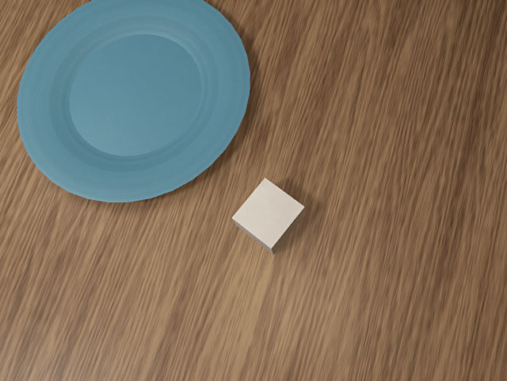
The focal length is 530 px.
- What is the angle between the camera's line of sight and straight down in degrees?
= 19
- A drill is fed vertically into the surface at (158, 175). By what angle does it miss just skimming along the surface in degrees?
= 80
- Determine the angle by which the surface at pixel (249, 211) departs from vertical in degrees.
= 90
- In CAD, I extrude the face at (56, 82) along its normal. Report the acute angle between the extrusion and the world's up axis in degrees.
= 16
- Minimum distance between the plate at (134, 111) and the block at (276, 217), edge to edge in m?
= 0.055
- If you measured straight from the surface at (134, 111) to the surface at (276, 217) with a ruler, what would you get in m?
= 0.201
